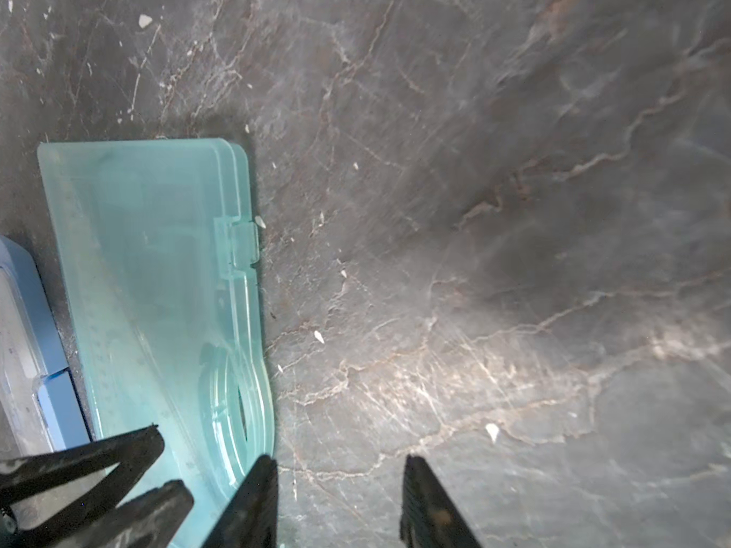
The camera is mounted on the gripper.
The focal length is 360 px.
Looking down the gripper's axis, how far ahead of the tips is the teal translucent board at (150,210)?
12.8 cm
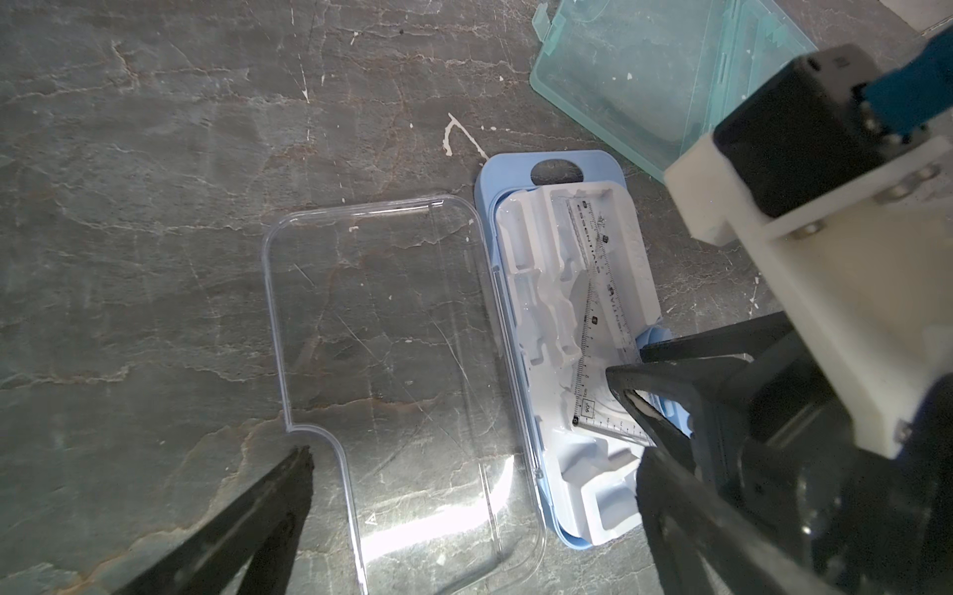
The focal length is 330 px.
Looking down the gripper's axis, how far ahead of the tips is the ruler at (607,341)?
9.3 cm
